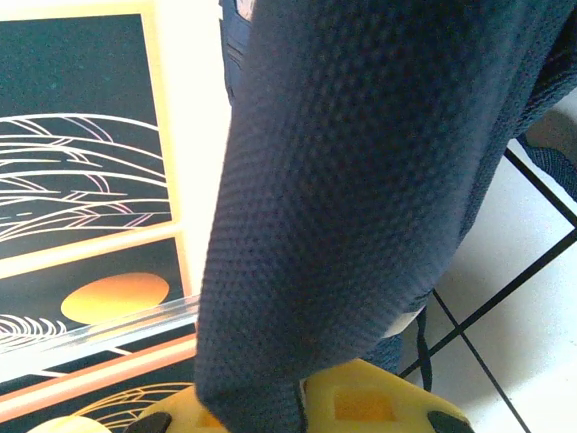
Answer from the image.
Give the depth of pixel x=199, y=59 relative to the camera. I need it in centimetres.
The camera is 40.3 cm from pixel x=199, y=59.

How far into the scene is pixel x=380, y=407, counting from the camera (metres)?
It's 0.069 m away.

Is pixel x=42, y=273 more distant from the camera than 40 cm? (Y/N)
Y.

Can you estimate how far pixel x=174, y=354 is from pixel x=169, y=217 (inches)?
Best guess: 12.7 in.

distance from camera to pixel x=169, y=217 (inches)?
Somewhere near 23.0 in.

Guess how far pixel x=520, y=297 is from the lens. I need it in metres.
It's 0.183 m away.

